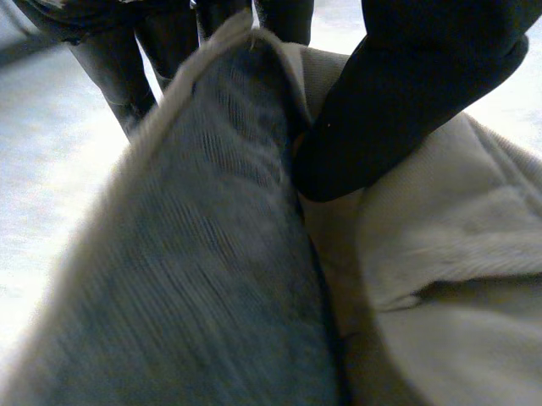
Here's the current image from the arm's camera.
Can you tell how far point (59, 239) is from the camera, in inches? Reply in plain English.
The camera is separated from point (59, 239) by 29.8 inches.

